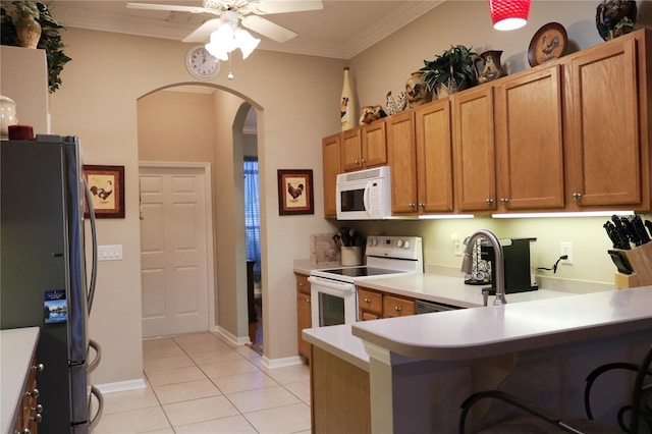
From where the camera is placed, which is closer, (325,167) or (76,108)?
(76,108)

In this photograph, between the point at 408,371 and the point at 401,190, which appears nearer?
the point at 408,371

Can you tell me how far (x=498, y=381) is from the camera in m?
1.39

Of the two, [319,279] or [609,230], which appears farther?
[319,279]

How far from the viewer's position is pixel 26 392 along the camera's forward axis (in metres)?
1.69

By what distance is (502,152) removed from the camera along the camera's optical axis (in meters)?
2.82

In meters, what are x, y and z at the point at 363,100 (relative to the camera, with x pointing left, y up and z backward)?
(-0.36, 1.12, -4.76)

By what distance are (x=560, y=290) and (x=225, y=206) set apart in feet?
12.9

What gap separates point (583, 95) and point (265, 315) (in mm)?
3302

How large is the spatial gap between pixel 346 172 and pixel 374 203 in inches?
25.6

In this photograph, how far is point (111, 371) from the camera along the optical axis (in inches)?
156

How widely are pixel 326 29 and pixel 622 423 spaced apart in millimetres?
3782

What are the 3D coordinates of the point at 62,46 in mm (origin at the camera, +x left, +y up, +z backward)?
(1746, 1132, -3273)

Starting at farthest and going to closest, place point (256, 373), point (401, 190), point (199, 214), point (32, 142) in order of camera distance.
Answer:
point (199, 214), point (256, 373), point (401, 190), point (32, 142)

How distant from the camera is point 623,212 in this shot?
236 centimetres

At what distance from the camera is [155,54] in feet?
13.8

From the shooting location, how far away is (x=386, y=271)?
4133 millimetres

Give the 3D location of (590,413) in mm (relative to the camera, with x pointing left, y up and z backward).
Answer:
(-804, -596, -1501)

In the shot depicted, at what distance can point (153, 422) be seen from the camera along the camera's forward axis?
11.1 ft

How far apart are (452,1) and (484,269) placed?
1974 mm

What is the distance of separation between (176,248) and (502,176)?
4.40m

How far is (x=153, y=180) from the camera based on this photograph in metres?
6.00

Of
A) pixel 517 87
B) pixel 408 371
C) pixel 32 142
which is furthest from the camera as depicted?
pixel 517 87
